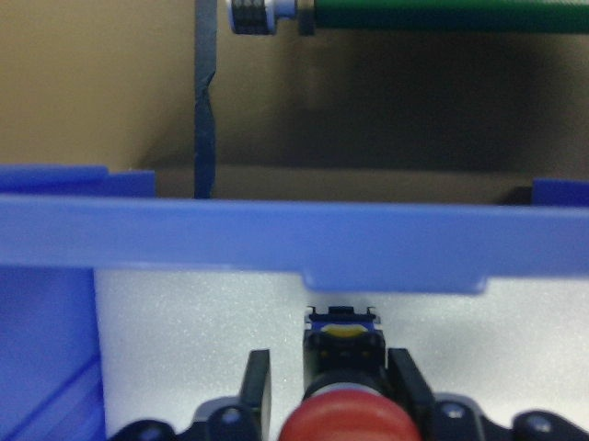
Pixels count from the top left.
Which way should you move, and how far in each direction, so you point directly at the yellow button located at (342,331), in inches? Reply in plain English.
Before approaching the yellow button located at (342,331), the arm must first move 0.2 inches right and 0.7 inches up.

How far away from the fingertips is the red button located at (338,415), in inches? Reply in plain English.
Distance from the claw tips to the red button located at (338,415) is estimated at 1.9 inches.

Please tell me the depth of the yellow button located at (342,331) as seen from the camera. Answer in inches. Reply in plain English.
The yellow button located at (342,331) appears at a camera distance of 6.1 inches.

